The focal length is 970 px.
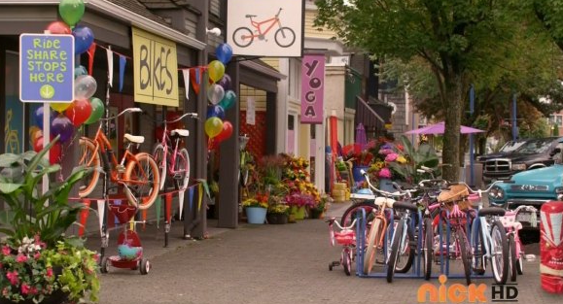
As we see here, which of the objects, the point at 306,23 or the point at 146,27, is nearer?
the point at 146,27

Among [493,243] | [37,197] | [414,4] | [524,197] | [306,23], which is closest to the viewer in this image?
[37,197]

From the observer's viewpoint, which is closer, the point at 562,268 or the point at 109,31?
the point at 562,268

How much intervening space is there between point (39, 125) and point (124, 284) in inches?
82.9

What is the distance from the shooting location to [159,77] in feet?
43.6

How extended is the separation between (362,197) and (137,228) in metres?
6.44

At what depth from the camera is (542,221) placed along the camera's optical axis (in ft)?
33.0

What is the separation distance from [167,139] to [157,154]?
2.20 feet

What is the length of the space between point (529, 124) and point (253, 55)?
38203mm

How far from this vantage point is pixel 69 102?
31.3ft

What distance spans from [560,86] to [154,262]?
36.8 meters

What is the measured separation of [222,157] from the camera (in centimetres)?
1765

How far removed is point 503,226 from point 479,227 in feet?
1.19

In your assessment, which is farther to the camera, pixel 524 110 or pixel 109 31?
pixel 524 110

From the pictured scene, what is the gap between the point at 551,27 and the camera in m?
13.5

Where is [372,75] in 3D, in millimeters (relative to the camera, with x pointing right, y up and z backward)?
(3972, 3340, -42199)

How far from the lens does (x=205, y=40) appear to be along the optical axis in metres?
15.5

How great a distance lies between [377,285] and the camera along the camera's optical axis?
35.2ft

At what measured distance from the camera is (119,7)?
38.3 ft

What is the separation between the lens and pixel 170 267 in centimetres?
1205

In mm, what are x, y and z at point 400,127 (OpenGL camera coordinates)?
(7003, 1436, -57362)

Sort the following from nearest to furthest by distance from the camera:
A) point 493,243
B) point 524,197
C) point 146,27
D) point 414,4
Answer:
point 493,243 < point 146,27 < point 524,197 < point 414,4

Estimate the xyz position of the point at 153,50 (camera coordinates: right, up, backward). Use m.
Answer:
(-1.74, 1.38, -13.10)
